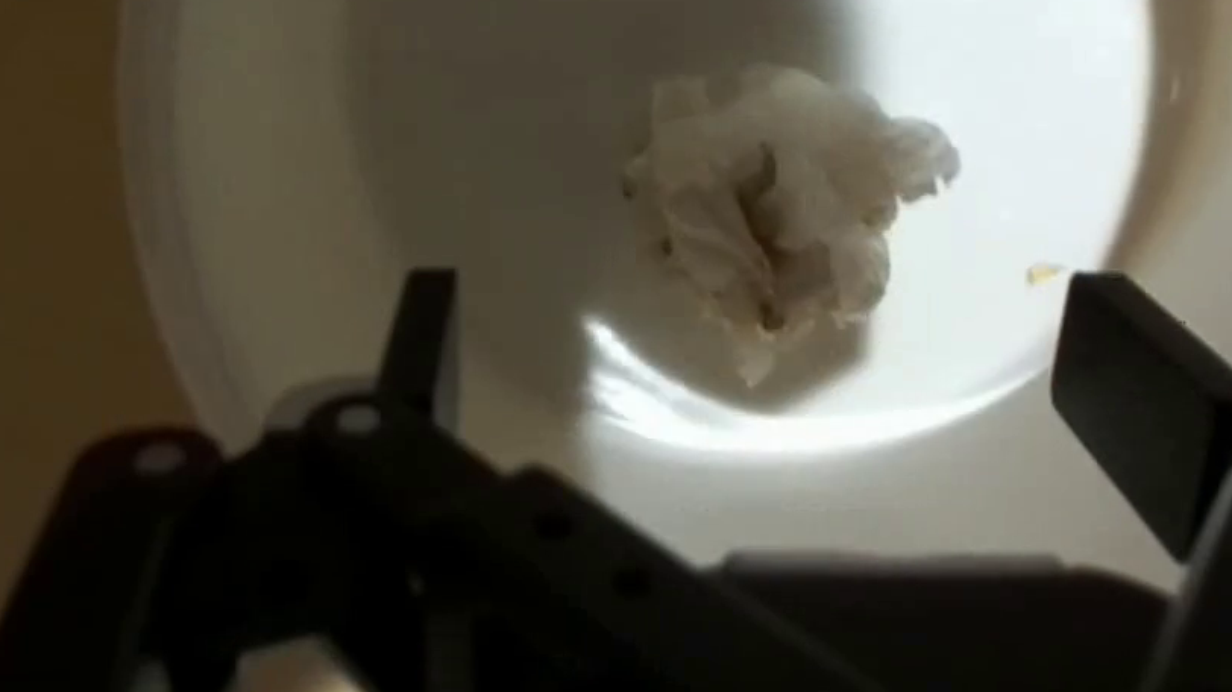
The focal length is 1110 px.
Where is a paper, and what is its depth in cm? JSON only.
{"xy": [798, 191], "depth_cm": 19.7}
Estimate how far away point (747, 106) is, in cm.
20.5
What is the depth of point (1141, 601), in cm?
9.2
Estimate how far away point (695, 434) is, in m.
0.25
